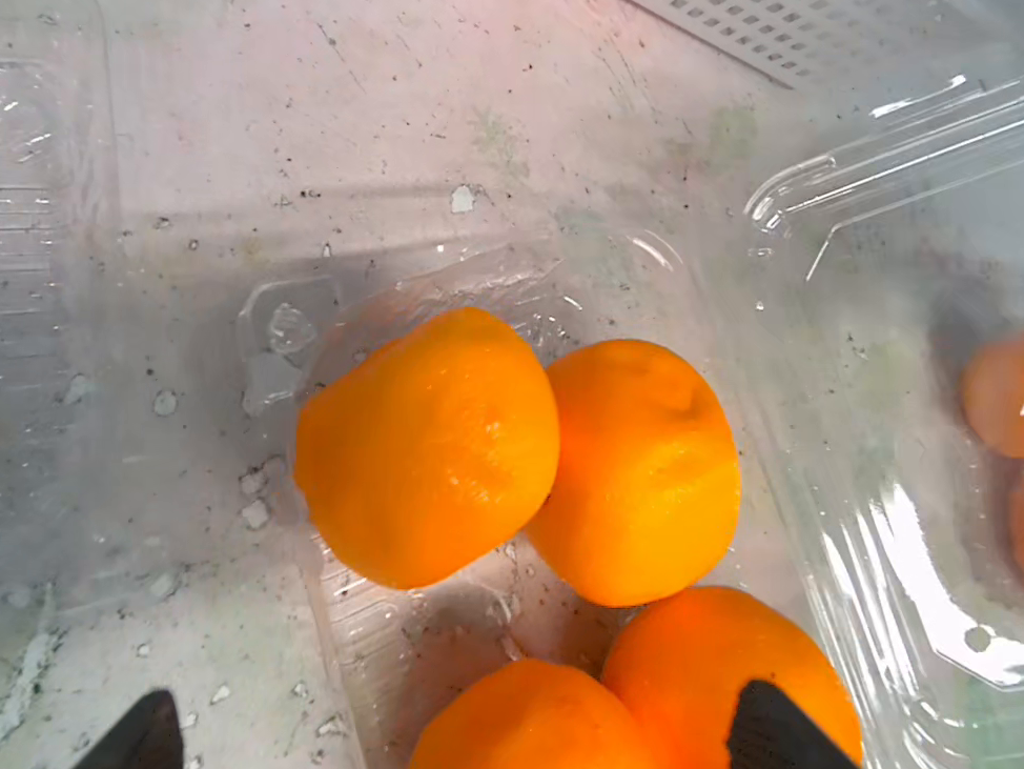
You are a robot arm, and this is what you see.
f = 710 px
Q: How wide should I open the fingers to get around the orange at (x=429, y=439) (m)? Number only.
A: 0.07
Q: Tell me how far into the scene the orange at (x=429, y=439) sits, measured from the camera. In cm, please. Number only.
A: 17
